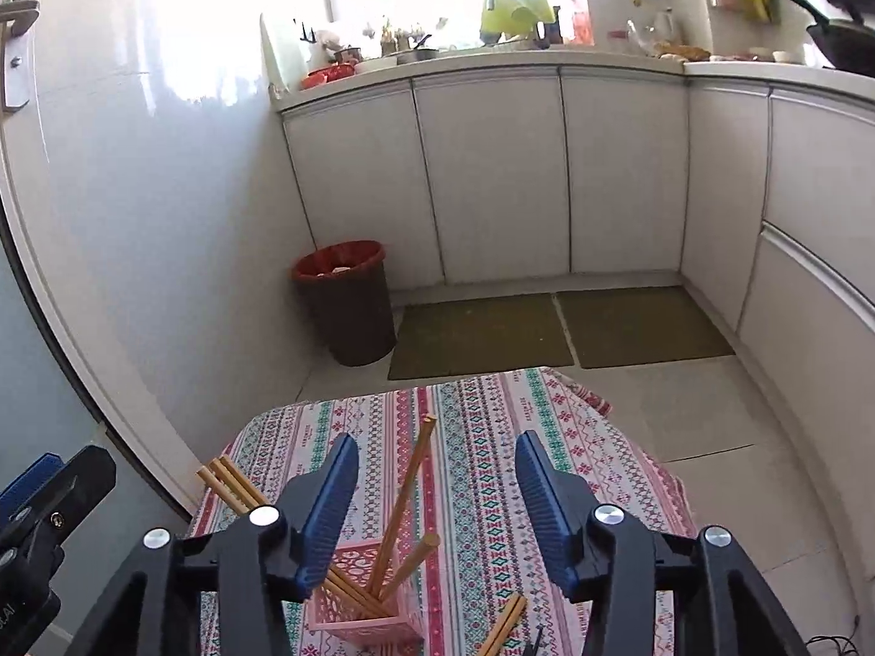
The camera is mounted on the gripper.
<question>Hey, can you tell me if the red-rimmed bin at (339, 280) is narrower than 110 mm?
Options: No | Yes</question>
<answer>No</answer>
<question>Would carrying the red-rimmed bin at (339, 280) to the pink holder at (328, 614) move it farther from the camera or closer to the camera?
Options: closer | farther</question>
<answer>closer</answer>
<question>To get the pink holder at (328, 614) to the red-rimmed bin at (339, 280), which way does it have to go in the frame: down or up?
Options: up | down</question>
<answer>up</answer>
